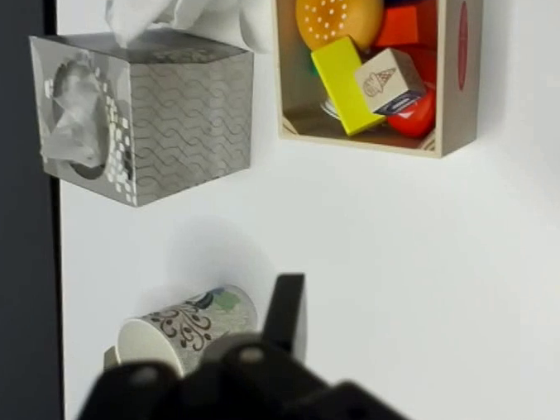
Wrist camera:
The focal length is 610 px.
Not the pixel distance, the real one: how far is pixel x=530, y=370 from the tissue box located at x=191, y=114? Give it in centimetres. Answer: 32.4 cm
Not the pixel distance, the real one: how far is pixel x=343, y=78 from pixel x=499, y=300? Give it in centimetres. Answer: 20.1 cm
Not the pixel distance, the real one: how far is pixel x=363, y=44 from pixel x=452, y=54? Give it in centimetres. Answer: 6.5 cm
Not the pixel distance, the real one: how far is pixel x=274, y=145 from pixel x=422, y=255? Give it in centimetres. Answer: 16.2 cm
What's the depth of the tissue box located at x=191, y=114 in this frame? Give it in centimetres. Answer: 48.1 cm
